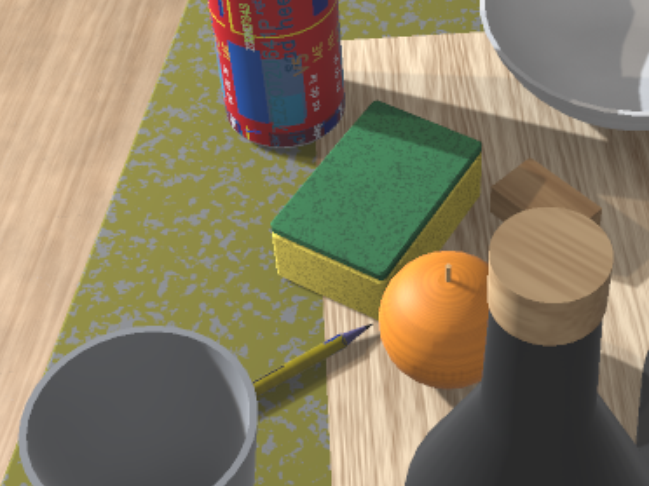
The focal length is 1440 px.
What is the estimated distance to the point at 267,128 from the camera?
0.77 meters

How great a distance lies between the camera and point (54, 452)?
0.58m

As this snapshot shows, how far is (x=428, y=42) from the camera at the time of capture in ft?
2.74

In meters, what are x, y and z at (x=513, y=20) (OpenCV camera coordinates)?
(0.107, -0.126, 0.808)

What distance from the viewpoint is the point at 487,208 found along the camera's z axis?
750 mm

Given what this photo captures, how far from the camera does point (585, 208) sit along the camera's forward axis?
2.362ft

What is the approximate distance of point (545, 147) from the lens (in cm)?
77.6

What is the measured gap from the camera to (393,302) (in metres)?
0.65

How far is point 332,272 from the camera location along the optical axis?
2.290ft

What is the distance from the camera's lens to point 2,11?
5.896 feet
